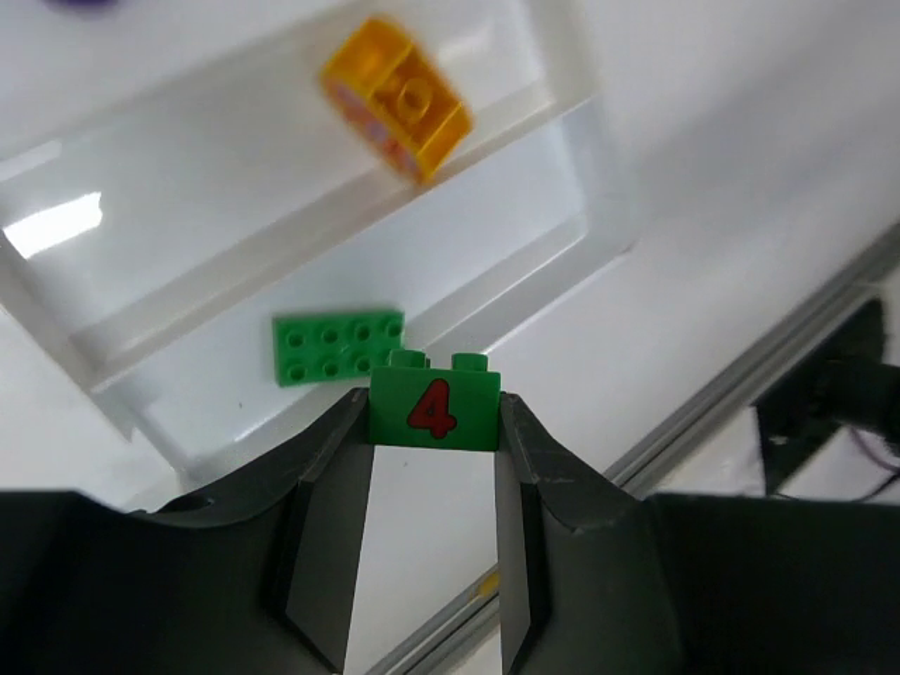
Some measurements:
Question: If the photo were flipped upside down, which of the green brick located at x=433, y=405 or the orange brick located at x=397, y=96 would end up nearer the top edge?
a) the orange brick b) the green brick
Answer: b) the green brick

Question: If objects in the photo were listed from top to bottom, which of the green brick located at x=433, y=405 or the orange brick located at x=397, y=96 would come earlier?
a) the orange brick b) the green brick
Answer: a) the orange brick

Question: With view-space z negative in front of the camera, would the green brick located at x=433, y=405 or the orange brick located at x=397, y=96 have a z of smaller magnitude? Choose the orange brick located at x=397, y=96 or the green brick located at x=433, y=405.
a) the green brick b) the orange brick
Answer: a) the green brick

Question: If someone denied that the orange brick located at x=397, y=96 is nearer the camera than the green brick located at x=433, y=405, would they be wrong or right?
a) wrong b) right
Answer: b) right

